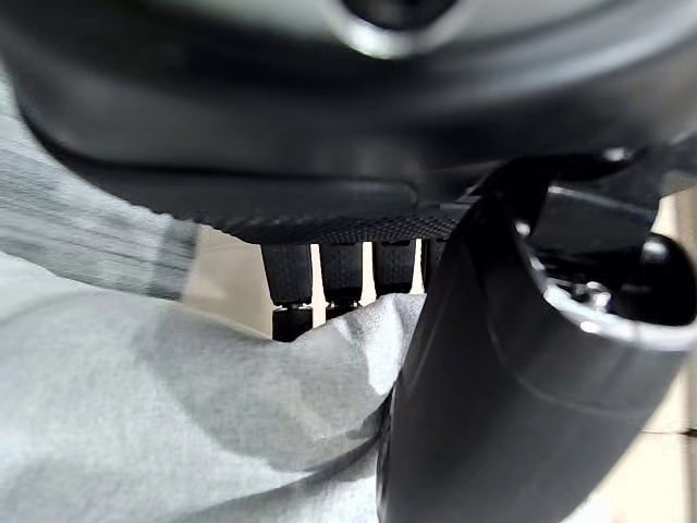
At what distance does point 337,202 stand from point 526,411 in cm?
5.5

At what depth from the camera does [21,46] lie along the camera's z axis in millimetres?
44

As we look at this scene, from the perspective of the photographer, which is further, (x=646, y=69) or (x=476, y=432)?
(x=476, y=432)

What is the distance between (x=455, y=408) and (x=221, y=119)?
7.1cm

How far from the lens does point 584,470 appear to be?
6.7 cm

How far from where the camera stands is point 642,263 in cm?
5.8

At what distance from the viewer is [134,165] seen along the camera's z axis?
0.060m

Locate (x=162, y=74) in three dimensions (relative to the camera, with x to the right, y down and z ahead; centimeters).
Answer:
(-2.8, -2.8, 4.6)

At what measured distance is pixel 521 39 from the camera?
44 millimetres

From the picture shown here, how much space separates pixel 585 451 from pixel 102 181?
10.7 cm

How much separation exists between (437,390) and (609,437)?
0.033 meters

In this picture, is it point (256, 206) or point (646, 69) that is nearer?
point (646, 69)

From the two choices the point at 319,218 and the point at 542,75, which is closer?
the point at 542,75

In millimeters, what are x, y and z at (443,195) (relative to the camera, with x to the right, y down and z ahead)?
(17, -17, 71)

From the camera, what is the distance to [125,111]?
0.051 meters

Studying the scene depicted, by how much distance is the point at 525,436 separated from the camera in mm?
65

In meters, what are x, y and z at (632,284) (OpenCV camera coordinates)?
(0.047, 0.002, 0.058)

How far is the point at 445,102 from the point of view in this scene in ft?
0.166

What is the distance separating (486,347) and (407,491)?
0.180 feet

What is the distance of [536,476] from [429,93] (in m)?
0.077

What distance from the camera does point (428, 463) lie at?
8.3cm
